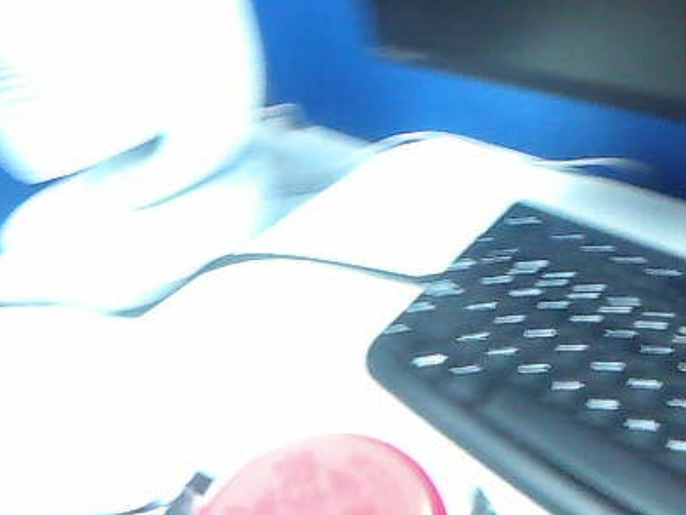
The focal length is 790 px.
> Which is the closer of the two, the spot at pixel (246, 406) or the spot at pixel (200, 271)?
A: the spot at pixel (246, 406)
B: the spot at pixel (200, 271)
A: the spot at pixel (246, 406)
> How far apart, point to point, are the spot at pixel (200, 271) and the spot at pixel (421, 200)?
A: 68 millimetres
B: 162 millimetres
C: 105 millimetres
B: 162 millimetres
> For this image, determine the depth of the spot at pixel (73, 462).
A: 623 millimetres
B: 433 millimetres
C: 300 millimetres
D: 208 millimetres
B: 433 millimetres
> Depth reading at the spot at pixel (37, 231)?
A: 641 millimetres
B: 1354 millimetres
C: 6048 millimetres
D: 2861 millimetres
A: 641 millimetres
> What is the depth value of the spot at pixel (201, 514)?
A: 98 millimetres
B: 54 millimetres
A: 98 millimetres
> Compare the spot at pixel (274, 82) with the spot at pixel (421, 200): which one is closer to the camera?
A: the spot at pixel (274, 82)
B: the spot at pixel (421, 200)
B: the spot at pixel (421, 200)
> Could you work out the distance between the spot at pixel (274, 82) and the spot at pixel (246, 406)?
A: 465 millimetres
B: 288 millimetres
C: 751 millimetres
A: 465 millimetres
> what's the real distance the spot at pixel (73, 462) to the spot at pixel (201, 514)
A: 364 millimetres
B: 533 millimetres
A: 364 millimetres
